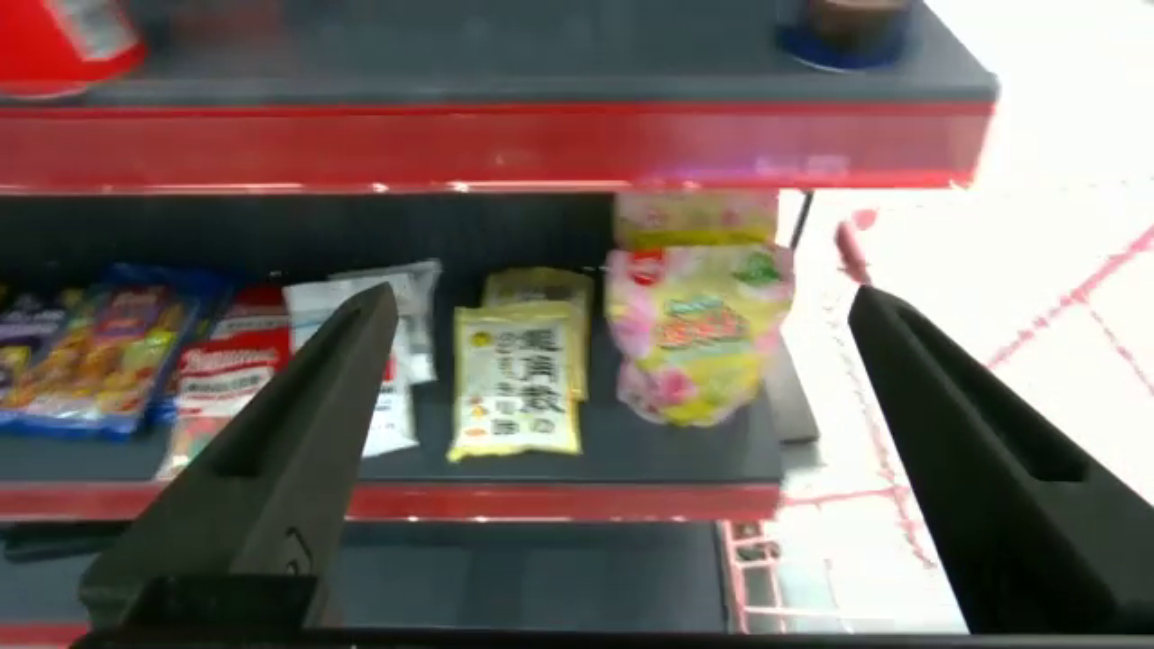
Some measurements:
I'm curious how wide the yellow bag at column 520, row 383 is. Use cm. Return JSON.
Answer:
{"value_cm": 12}
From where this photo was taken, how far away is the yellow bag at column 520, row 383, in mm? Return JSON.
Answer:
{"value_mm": 628}
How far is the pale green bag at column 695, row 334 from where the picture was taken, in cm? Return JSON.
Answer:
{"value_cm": 54}
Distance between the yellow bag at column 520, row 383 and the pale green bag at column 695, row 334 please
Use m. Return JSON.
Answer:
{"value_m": 0.20}
